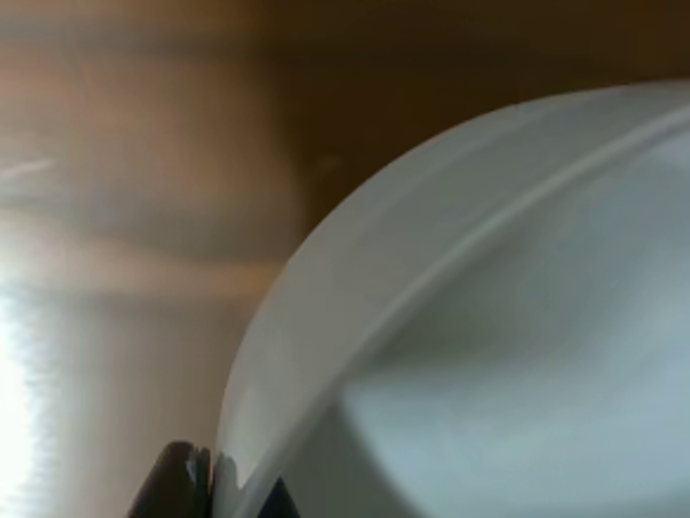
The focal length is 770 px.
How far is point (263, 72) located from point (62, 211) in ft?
0.154

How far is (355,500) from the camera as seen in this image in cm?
12.2

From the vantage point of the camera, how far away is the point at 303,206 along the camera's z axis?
15.2cm

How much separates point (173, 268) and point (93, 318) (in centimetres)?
2.0

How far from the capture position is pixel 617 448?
0.427 ft

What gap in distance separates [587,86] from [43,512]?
5.71 inches

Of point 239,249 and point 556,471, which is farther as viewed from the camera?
point 239,249

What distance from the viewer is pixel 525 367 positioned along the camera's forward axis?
0.123 m

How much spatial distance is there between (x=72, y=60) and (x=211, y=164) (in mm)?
32

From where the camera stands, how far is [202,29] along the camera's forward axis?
135 mm

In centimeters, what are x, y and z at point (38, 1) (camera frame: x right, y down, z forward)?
(-5.4, -4.6, 12.7)

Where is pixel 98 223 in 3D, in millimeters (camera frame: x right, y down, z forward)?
(-48, -7, 144)

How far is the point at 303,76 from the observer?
0.468 feet

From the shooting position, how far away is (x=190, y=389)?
0.531 ft

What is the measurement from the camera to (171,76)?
0.450 ft

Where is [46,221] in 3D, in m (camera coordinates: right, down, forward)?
(-0.058, -0.007, 0.142)

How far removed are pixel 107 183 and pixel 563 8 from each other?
0.091 meters

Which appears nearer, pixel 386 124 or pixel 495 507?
pixel 495 507

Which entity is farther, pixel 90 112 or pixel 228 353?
pixel 228 353

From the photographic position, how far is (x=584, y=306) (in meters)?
0.121

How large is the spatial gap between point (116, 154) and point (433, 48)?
0.205 ft
